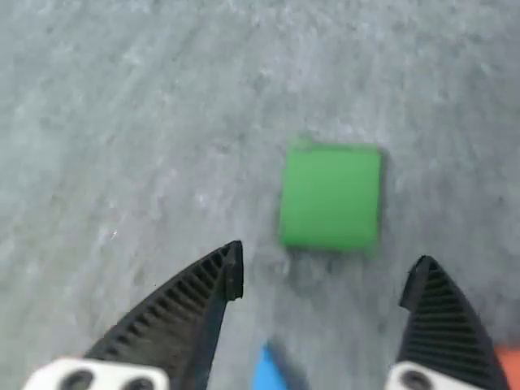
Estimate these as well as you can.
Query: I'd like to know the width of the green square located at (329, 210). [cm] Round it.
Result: 4 cm
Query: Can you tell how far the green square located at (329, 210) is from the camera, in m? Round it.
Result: 0.14 m
